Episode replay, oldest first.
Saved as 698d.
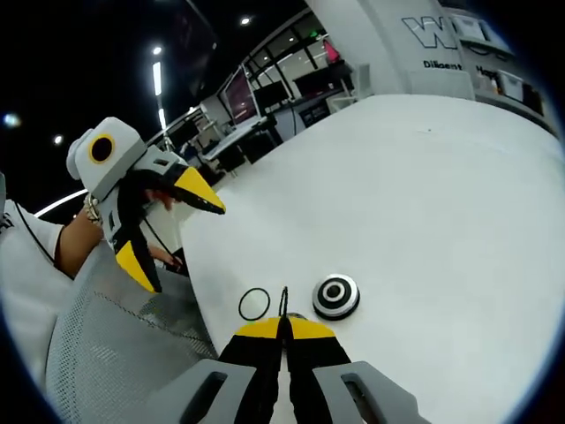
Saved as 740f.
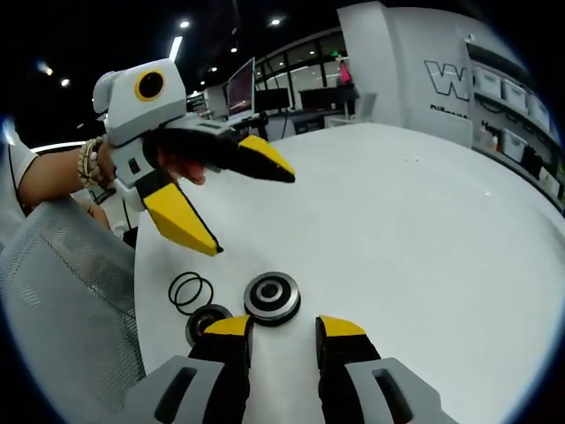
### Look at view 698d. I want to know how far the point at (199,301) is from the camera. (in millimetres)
Around 243 mm

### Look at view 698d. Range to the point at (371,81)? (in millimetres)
Around 1409 mm

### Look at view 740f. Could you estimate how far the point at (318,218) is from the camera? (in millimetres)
Around 226 mm

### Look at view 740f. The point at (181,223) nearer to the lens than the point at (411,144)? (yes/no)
Yes

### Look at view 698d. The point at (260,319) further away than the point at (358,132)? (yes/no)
No

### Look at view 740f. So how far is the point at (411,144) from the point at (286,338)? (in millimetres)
Around 666 mm

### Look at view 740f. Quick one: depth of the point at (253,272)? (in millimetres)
Around 172 mm

